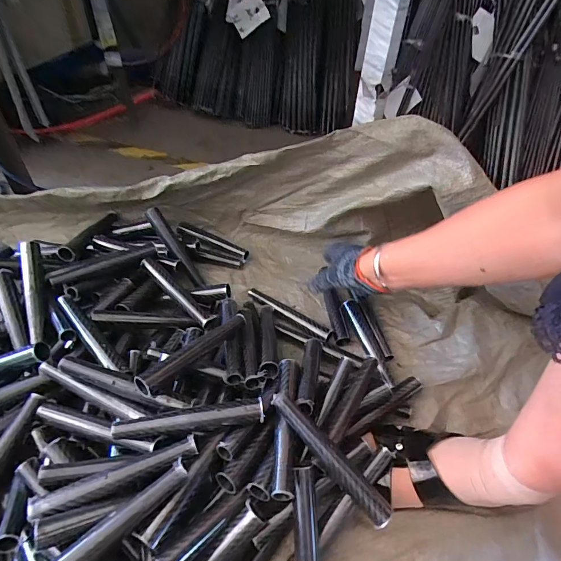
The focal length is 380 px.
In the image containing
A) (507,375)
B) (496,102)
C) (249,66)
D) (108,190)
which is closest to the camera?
(507,375)

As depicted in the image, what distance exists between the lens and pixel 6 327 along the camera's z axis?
47.6cm

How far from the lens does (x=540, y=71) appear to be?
81.6cm

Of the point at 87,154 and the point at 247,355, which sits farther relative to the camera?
the point at 87,154

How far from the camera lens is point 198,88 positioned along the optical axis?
109.4cm

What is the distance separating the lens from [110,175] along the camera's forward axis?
85.5 cm

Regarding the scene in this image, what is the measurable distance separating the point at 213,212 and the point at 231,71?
0.562 meters

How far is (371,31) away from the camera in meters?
0.434

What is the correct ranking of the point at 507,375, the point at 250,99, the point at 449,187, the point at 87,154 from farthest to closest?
the point at 250,99, the point at 87,154, the point at 507,375, the point at 449,187

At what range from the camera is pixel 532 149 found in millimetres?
888

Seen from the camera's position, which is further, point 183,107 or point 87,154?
point 183,107

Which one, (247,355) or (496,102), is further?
(496,102)

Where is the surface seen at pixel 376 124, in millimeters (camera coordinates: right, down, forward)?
(122, -198, 480)

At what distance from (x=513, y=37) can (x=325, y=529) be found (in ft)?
3.066

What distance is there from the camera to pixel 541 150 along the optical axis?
0.886 m

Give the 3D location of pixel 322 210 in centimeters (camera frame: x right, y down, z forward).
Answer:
(6.7, -11.2, 60.2)

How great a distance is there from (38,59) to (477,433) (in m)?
1.155

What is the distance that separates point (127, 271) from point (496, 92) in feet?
2.678

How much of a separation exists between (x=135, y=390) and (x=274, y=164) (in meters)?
0.352

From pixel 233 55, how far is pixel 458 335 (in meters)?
0.847

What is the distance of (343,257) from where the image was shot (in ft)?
1.671

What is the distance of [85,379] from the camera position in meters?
0.408

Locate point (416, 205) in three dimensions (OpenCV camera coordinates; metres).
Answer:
(0.203, -0.112, 0.564)
